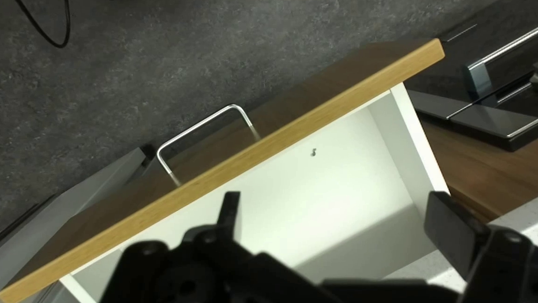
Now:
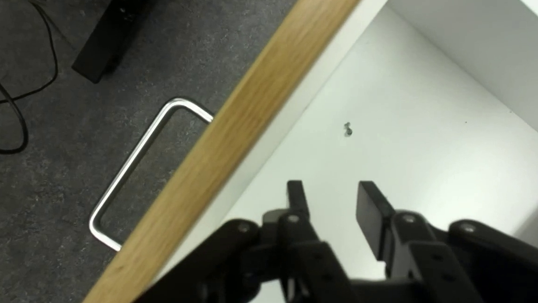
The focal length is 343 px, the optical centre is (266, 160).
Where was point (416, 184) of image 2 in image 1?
[327, 179]
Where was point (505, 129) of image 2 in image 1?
[385, 167]
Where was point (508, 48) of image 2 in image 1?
[394, 127]
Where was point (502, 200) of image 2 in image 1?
[368, 206]
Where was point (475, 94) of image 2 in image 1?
[377, 142]
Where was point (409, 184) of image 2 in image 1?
[323, 177]
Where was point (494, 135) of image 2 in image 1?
[378, 169]
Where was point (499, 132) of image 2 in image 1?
[381, 168]
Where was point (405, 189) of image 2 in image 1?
[320, 180]
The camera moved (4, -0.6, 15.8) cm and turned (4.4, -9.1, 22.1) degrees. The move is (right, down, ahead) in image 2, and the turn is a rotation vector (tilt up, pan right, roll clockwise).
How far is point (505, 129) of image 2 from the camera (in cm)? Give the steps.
Same point in image 1: (385, 167)
Lens distortion: small
With the camera's turn undone = (385, 167) rotated by (-4.4, 9.1, -22.1) degrees = (447, 135)
Shift in x = 447 - 505 = -58 px
Pixels from centre = 447 - 266 = 181 px
Depth = (focal length × move right - pixels from centre × move ahead) / shift = (343 × 4 - 181 × 15.8) / (-58) = (1372 - 2859.8) / (-58) = -1487.8 / (-58) = 25.7 cm
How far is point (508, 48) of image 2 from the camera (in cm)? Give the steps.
Same point in image 1: (394, 127)
Lens distortion: small
With the camera's turn undone = (394, 127) rotated by (-4.4, 9.1, -22.1) degrees = (439, 92)
Shift in x = 439 - 508 = -69 px
Pixels from centre = 439 - 266 = 173 px
Depth = (focal length × move right - pixels from centre × move ahead) / shift = (343 × 4 - 173 × 15.8) / (-69) = (1372 - 2733.4) / (-69) = -1361.4 / (-69) = 19.7 cm
